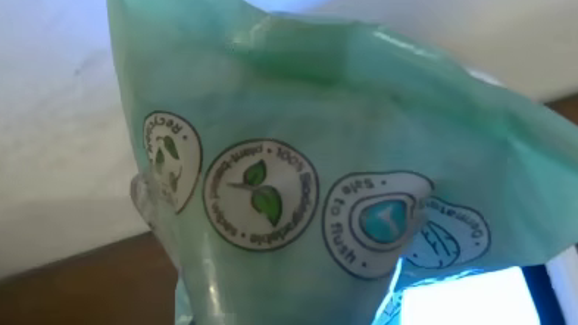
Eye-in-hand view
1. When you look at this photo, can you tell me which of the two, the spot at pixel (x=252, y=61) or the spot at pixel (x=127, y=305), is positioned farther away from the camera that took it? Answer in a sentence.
Between the spot at pixel (x=252, y=61) and the spot at pixel (x=127, y=305), the greater distance from the camera belongs to the spot at pixel (x=127, y=305).
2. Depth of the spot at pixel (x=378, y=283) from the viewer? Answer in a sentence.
The z-distance from the camera to the spot at pixel (x=378, y=283) is 75 mm.
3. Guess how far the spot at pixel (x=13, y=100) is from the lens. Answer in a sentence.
Seen from the camera, the spot at pixel (x=13, y=100) lies at a depth of 236 mm.
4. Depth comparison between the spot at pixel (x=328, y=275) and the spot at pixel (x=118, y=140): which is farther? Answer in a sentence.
In this photo, of the spot at pixel (x=328, y=275) and the spot at pixel (x=118, y=140), the more distant one is the spot at pixel (x=118, y=140).
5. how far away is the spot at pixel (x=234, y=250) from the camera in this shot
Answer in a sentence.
Along the camera's viewing axis, the spot at pixel (x=234, y=250) is 74 mm out.
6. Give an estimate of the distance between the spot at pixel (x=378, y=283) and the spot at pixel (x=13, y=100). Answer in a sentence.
The distance separating the spot at pixel (x=378, y=283) and the spot at pixel (x=13, y=100) is roughly 228 mm.
